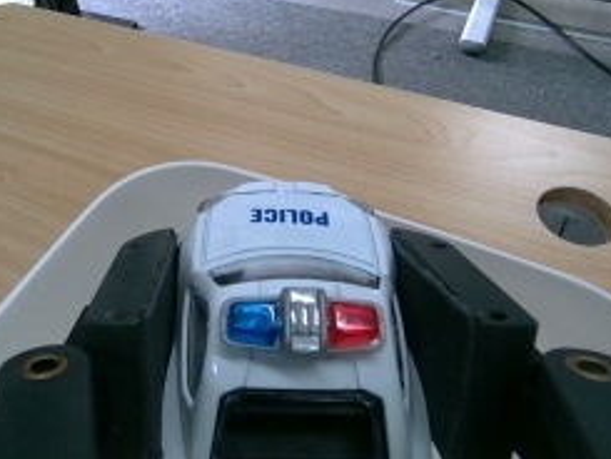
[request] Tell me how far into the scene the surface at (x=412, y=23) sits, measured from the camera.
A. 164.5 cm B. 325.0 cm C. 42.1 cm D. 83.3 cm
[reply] A
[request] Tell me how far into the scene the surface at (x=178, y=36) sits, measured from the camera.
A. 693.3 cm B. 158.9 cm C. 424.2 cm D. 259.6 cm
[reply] B
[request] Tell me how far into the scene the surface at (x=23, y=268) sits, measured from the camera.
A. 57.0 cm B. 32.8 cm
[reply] B
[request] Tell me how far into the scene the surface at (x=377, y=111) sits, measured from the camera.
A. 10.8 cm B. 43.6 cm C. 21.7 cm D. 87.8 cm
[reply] B
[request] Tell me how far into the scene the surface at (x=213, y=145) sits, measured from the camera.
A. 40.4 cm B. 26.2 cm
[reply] A
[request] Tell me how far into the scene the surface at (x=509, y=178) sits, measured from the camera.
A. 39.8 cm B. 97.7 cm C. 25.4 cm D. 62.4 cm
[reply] A
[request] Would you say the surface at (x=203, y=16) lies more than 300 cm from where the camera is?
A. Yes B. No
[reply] B
